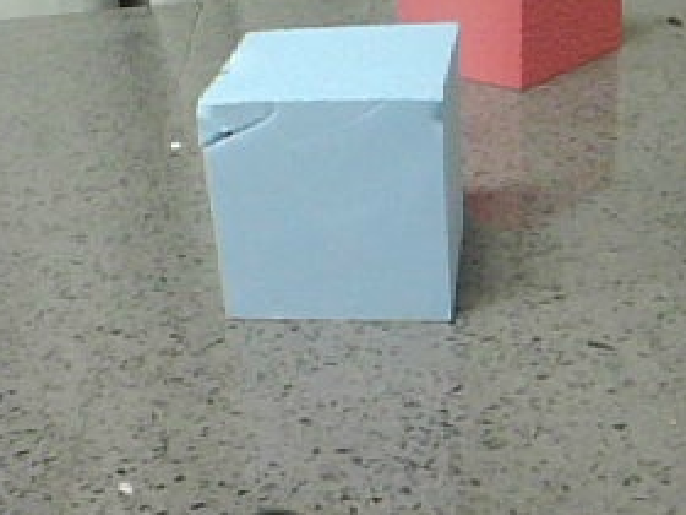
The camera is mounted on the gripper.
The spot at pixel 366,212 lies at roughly 302 mm from the camera.
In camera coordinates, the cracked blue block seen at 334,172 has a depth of 299 mm.
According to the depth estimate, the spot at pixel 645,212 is 359 mm from the camera.
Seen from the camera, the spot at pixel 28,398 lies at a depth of 290 mm.
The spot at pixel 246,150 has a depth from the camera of 299 mm.
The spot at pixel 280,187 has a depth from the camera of 302 mm.
